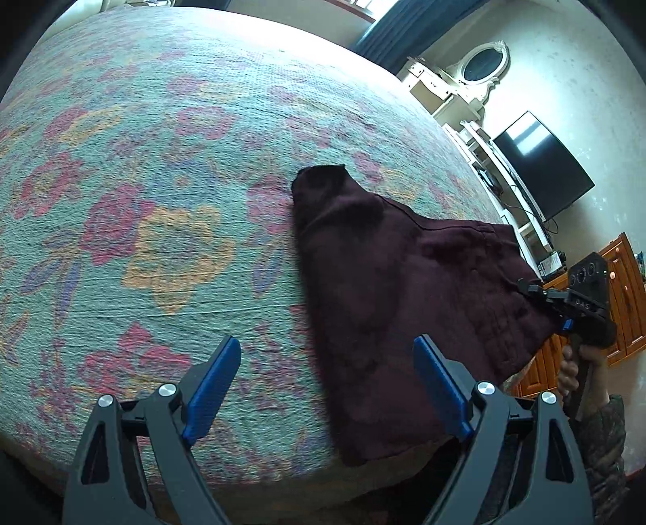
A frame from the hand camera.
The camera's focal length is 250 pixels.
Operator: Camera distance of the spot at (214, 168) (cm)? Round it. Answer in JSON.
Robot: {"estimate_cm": 16}
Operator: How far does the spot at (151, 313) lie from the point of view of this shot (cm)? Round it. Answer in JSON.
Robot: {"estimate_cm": 10}
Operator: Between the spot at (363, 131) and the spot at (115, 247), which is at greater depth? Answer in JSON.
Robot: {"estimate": "spot at (363, 131)"}
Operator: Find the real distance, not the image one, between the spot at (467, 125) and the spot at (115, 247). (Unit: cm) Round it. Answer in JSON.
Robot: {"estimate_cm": 204}
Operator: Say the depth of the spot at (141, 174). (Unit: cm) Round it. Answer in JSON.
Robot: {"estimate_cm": 13}
